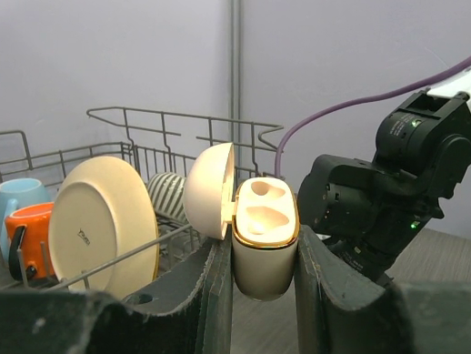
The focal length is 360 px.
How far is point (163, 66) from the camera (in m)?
0.834
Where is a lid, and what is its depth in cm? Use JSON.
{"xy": [208, 194], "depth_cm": 11.2}
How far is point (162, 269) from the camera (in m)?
0.564
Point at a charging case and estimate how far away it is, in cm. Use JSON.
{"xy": [263, 213], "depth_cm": 12.5}
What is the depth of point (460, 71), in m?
0.328
